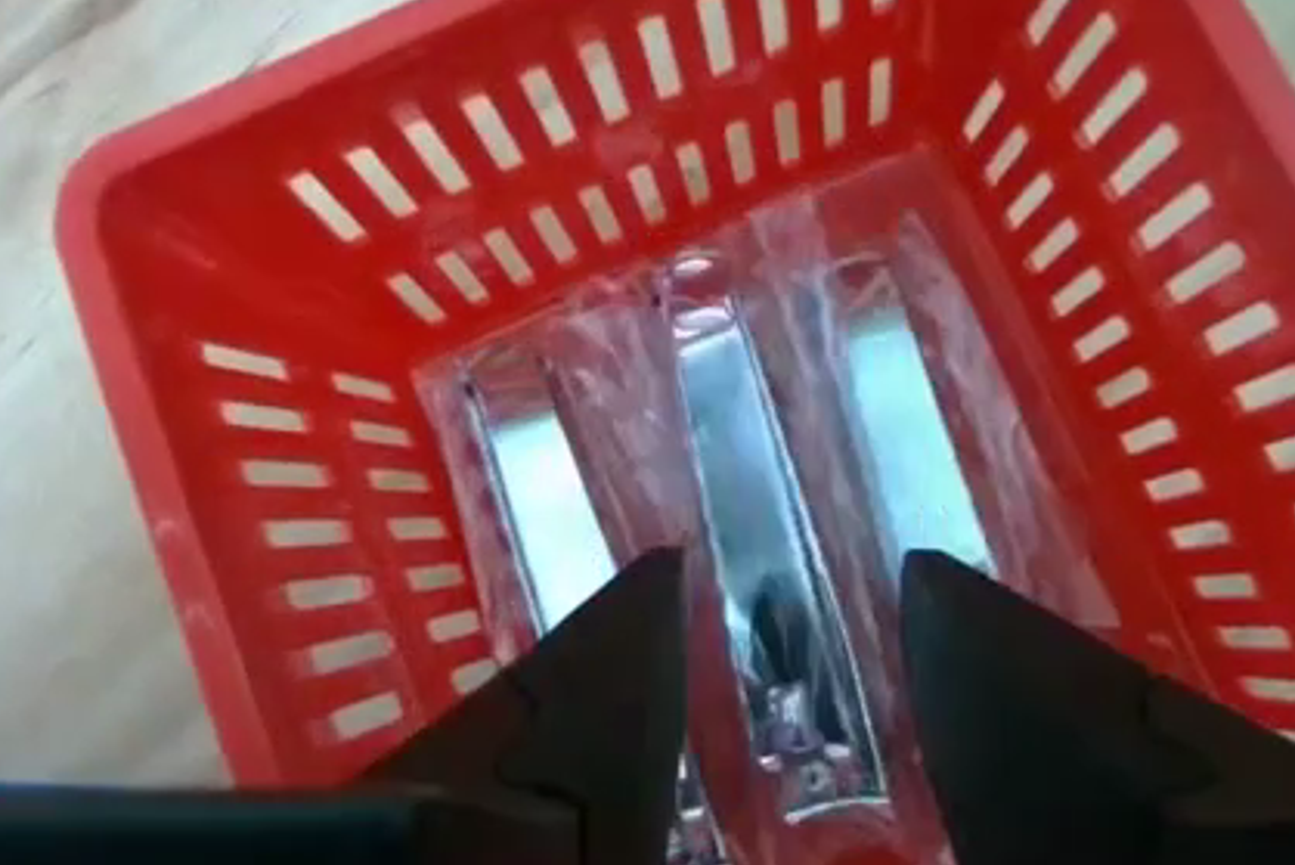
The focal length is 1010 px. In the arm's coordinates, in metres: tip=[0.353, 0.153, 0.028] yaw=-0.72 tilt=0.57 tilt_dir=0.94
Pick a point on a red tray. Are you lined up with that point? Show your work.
Red tray: pixel (1194, 327)
Where the gripper would land: (796, 609)
Error right in the picture ≈ 0.044 m
Error up in the picture ≈ 0.030 m
Picture right, in the arm's axes = (cos(yaw), sin(yaw)) = (cos(-0.72), sin(-0.72)) = (0.752, -0.659)
Picture up, in the arm's axes = (-sin(yaw), cos(yaw)) = (0.659, 0.752)
Move = error right × picture right + error up × picture up = 0.044 × (0.752, -0.659) + 0.030 × (0.659, 0.752) = (0.053, -0.006) m
New position = tip + move = (0.353, 0.153) + (0.053, -0.006) = (0.406, 0.147) m
Distance to move = √(0.053² + (-0.006)²) = 0.053 m
Lined up (within 0.02 m)? 0.053 ≥ 0.02, so no
